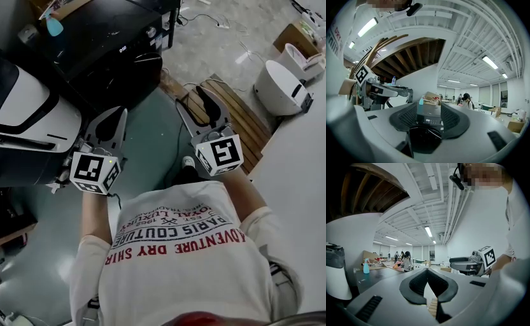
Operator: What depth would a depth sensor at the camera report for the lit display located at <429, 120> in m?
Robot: 0.46 m.
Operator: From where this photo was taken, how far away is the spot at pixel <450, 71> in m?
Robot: 2.88 m.
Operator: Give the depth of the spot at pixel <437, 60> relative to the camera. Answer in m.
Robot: 2.10 m.
